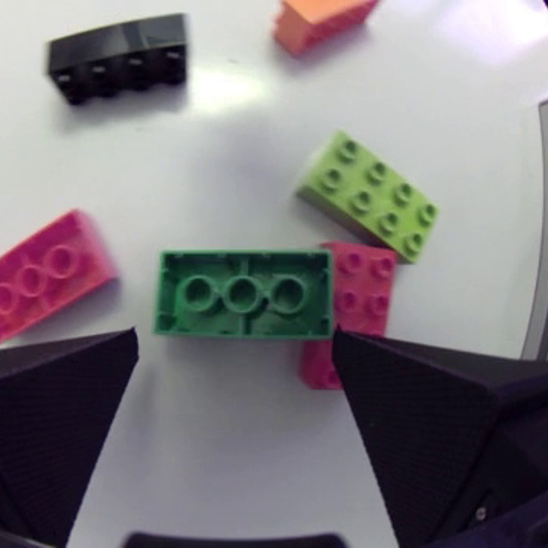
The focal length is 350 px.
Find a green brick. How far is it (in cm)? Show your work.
Location: (244, 294)
Opposite edges: (243, 251), (243, 337)
Apparent size = 337 - 251 = 86 px
Actual size ≈ 3.0 cm
Distance from the camera = focal length × actual size / apparent size = 350 × 3.0 / 86 = 12.2 cm
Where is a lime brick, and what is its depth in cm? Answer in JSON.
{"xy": [370, 194], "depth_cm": 13.6}
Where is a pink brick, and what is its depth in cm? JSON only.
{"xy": [43, 274], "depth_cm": 12.4}
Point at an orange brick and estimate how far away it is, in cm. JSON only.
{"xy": [323, 20], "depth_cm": 13.1}
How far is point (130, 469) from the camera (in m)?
0.14
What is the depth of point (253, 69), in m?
0.16
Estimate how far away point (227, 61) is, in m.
0.16
